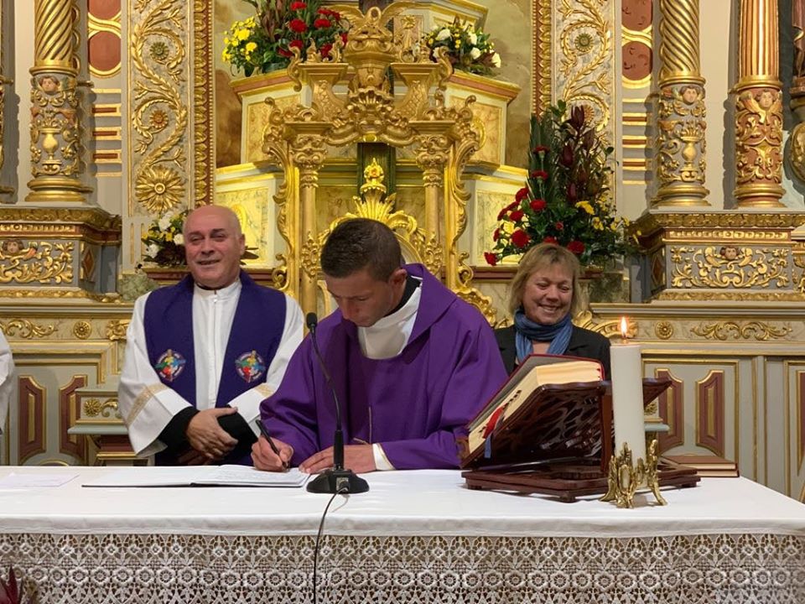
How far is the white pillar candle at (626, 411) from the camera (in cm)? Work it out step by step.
Edge pixels: (627, 343), (634, 464)
Physical size ≈ 26.6 cm
Size in the image = √((634 - 627)² + (464 - 343)²) = 121 px
Focal length ≈ 1100 px
Depth = focal length × physical size / size in the image = 1100 × 26.6 / 121 = 241.8 cm
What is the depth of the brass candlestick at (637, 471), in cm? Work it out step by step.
Edge pixels: (627, 442), (627, 508)
Physical size ≈ 14.5 cm
Size in the image = 508 - 442 = 66 px
Depth = focal length × physical size / size in the image = 1100 × 14.5 / 66 = 241.7 cm
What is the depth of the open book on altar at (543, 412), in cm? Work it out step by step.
Edge pixels: (461, 444), (599, 444)
Physical size ≈ 34.4 cm
Size in the image = 599 - 461 = 138 px
Depth = focal length × physical size / size in the image = 1100 × 34.4 / 138 = 274.2 cm
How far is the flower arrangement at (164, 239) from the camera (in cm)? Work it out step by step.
Edge pixels: (168, 212), (168, 267)
Physical size ≈ 33.1 cm
Size in the image = 267 - 212 = 55 px
Depth = focal length × physical size / size in the image = 1100 × 33.1 / 55 = 662.0 cm
